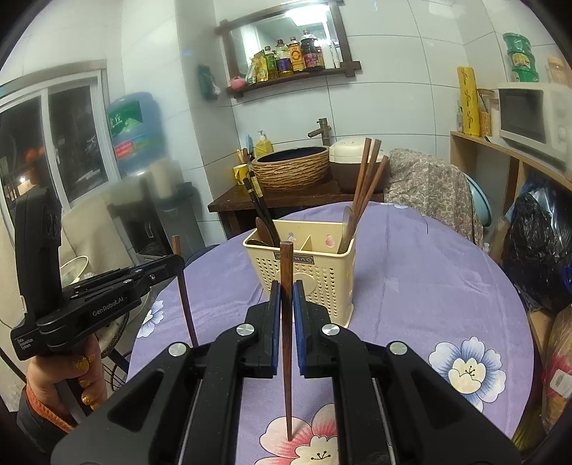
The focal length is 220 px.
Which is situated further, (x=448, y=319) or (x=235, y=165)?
(x=235, y=165)

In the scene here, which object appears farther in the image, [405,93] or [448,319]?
[405,93]

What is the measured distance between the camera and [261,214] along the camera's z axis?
12.75 inches

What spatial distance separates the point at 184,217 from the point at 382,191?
0.944m

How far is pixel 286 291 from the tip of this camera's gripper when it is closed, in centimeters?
1.5

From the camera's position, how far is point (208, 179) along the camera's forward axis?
1.017 meters

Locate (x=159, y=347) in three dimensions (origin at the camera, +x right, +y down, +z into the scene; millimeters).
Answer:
(-233, 215, 316)

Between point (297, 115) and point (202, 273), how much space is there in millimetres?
1004

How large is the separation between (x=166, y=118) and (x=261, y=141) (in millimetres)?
554

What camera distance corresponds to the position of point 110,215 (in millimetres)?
899

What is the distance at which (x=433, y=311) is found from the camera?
28.3cm

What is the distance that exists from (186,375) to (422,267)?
1.446 ft

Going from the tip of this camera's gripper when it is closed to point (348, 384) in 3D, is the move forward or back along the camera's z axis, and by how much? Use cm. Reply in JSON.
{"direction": "back", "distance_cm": 8.0}

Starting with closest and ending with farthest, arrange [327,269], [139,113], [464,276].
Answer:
1. [327,269]
2. [464,276]
3. [139,113]

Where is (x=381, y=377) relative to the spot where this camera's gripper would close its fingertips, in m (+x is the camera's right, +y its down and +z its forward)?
(0.032, 0.015, -0.070)

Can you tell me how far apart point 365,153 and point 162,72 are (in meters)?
1.120

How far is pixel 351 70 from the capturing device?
0.869 metres

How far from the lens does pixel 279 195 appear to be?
0.909 m

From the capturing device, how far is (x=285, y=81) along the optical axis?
101.9 cm

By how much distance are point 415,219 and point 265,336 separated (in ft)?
1.840

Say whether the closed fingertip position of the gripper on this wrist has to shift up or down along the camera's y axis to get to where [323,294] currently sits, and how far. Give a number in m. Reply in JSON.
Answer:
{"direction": "down", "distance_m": 0.045}

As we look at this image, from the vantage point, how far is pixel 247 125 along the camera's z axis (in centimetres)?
121.2

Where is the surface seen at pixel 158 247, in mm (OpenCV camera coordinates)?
(-649, 82, 980)

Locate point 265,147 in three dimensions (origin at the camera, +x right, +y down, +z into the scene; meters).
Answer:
(-0.119, -0.477, 1.190)

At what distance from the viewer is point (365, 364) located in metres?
0.057

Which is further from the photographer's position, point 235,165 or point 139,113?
point 235,165

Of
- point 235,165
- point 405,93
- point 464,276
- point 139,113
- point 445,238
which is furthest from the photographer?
point 235,165
